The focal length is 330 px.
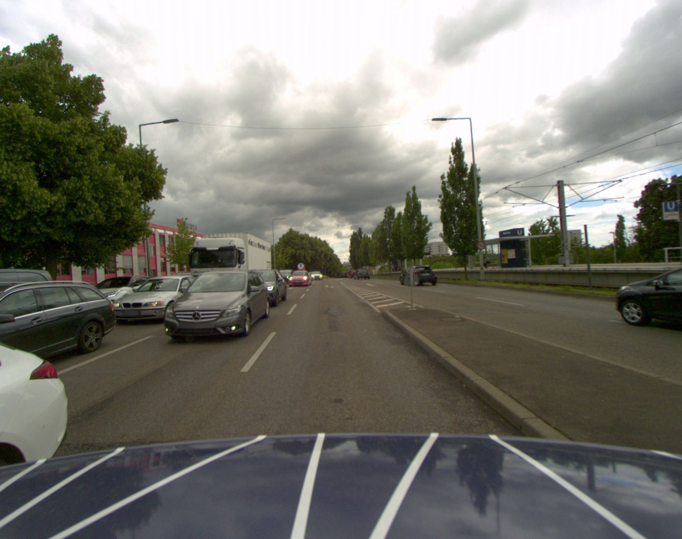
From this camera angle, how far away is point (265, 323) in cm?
987

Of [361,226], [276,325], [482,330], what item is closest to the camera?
[482,330]

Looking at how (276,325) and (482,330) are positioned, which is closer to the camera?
(482,330)

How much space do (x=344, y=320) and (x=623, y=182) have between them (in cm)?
2716

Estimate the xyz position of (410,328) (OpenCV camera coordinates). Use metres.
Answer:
(1.58, 1.38, 7.91)

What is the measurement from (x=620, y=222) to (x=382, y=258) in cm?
2784

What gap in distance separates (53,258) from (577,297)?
2255 centimetres

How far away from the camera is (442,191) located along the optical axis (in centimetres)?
2624

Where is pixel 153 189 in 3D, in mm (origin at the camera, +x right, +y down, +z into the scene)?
(-9737, -4139, 16714)

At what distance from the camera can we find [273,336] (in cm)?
804

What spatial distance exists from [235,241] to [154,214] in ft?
19.6

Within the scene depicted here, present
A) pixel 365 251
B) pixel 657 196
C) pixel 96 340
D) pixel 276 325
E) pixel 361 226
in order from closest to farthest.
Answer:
pixel 96 340
pixel 276 325
pixel 657 196
pixel 365 251
pixel 361 226

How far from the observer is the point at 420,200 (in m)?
36.7

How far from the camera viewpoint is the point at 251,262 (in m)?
19.3

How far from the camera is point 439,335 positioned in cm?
715

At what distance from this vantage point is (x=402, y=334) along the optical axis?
24.5 feet

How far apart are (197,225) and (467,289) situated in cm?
4575

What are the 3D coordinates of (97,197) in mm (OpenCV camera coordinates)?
(-9852, -2899, 12954)

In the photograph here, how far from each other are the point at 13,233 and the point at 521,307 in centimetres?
1797

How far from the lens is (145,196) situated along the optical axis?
54.4 ft

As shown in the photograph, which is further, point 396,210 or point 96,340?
point 396,210

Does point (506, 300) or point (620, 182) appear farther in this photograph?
point (620, 182)

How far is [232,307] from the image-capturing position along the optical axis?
23.6 ft
